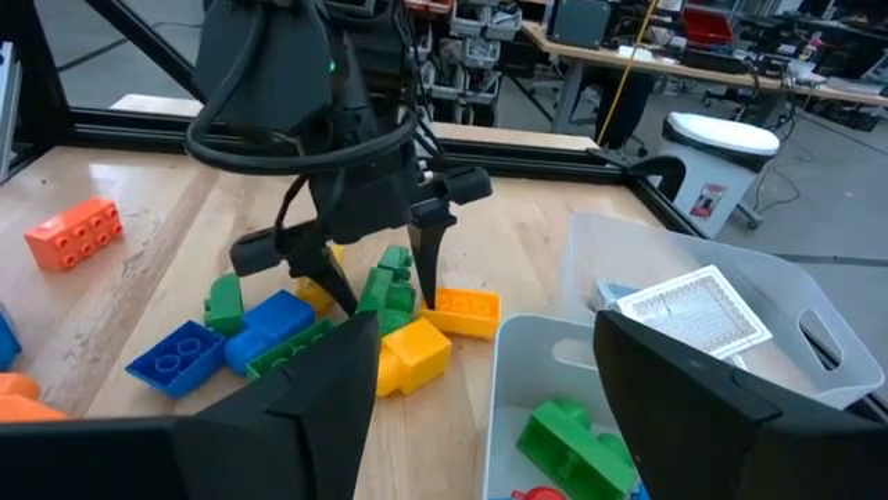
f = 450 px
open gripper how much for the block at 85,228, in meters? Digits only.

0.038

